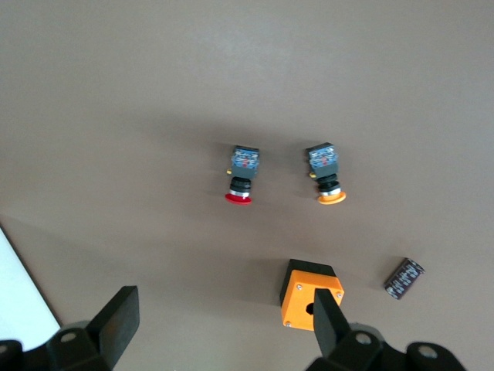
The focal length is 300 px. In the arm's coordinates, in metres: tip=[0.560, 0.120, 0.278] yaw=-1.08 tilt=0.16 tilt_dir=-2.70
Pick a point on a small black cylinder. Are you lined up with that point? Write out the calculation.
Small black cylinder: pixel (404, 278)
Where the gripper would land: (240, 179)
Error right in the image ≈ 0.250 m
Error up in the image ≈ -0.164 m
Image right, in the arm's axes = (cos(yaw), sin(yaw)) = (cos(-1.08), sin(-1.08)) = (0.471, -0.882)
Image up, in the arm's axes = (-sin(yaw), cos(yaw)) = (0.882, 0.471)
Move = error right × image right + error up × image up = 0.250 × (0.471, -0.882) + (-0.164) × (0.882, 0.471) = (-0.027, -0.298) m
New position = tip + move = (0.560, 0.120) + (-0.027, -0.298) = (0.533, -0.178) m
Length of the move = √((-0.027)² + (-0.298)²) = 0.299 m
Lined up (within 0.02 m)? 0.299 ≥ 0.02, so no
